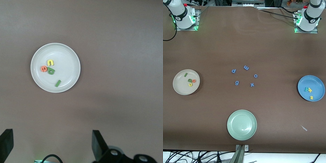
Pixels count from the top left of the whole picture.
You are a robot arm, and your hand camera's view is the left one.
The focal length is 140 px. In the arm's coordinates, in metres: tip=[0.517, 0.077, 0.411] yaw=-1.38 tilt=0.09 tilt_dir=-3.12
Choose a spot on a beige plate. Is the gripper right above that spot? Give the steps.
Beige plate: pixel (65, 59)
Going straight down, the gripper lands at: (60, 78)
Gap right in the picture ≈ 0.022 m
Gap up in the picture ≈ 0.078 m
Picture right, in the arm's axes = (cos(yaw), sin(yaw)) = (cos(-1.38), sin(-1.38)) = (0.190, -0.982)
Picture up, in the arm's axes = (-sin(yaw), cos(yaw)) = (0.982, 0.190)
Move = gap right · picture right + gap up · picture up = 0.022 · (0.190, -0.982) + 0.078 · (0.982, 0.190) = (0.081, -0.007) m
Target = tip + move = (0.517, 0.077) + (0.081, -0.007) = (0.598, 0.070) m
Length of the move = √(0.081² + (-0.007)²) = 0.081 m
Lined up (within 0.02 m)? 0.081 ≥ 0.02, so no
